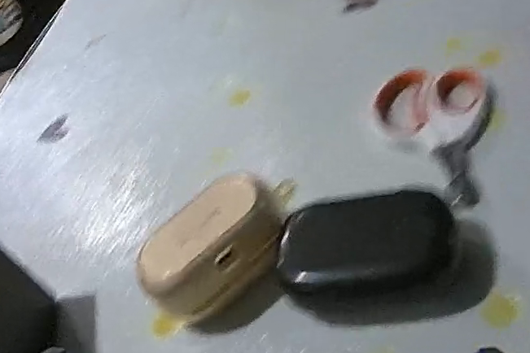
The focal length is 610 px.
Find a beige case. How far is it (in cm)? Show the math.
Pixel: (199, 262)
Edges: (154, 299), (272, 200)
Size in pixels = √((272 − 154)² + (299 − 200)²) = 154 px
Real size ≈ 6.7 cm
Distance = focal length × real size ÷ size in pixels = 610 × 6.7 ÷ 154 = 26.5 cm
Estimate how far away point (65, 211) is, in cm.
37.1
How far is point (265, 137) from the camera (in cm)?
34.7
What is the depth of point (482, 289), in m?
0.237
